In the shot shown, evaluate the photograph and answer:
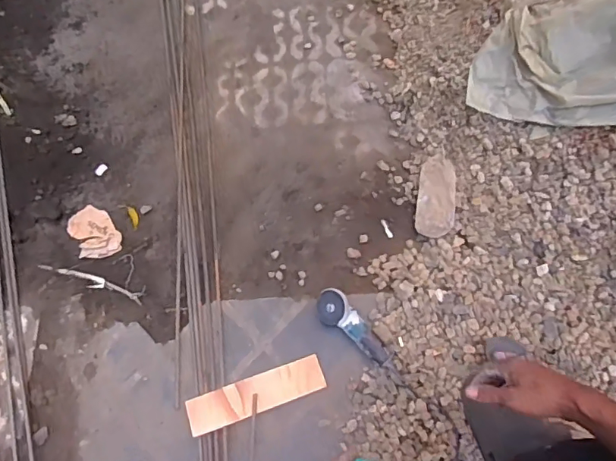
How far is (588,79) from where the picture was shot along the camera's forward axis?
1354mm

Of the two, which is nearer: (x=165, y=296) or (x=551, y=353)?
(x=551, y=353)

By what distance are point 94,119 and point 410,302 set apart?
1.388 meters

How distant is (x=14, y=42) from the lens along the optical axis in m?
2.021

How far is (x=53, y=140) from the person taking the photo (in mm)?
1827

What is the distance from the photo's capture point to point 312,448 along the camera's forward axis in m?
1.362

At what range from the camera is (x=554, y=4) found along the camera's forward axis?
143.8cm

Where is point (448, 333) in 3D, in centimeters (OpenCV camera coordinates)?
(41.1, 30.0, 140.7)

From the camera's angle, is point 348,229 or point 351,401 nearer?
point 351,401

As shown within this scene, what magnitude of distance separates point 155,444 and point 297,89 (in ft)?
4.285

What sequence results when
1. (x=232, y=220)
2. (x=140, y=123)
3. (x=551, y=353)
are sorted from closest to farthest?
(x=551, y=353)
(x=232, y=220)
(x=140, y=123)

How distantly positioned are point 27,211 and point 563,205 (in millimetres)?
1734

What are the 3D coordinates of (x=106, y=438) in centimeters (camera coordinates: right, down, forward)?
(-59.2, 61.2, 141.7)

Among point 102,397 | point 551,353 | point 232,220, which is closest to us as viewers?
point 551,353

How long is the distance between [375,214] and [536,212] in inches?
19.45

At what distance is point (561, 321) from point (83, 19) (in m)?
2.156

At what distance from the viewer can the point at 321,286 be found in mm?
1561

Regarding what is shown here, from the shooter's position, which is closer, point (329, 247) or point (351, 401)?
point (351, 401)

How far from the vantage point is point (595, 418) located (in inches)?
19.85

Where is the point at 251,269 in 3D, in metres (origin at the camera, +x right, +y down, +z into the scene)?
(-0.188, 0.130, 1.607)

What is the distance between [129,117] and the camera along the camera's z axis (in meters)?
1.880

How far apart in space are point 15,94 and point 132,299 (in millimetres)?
1002

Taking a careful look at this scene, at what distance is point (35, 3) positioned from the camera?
2.111 metres
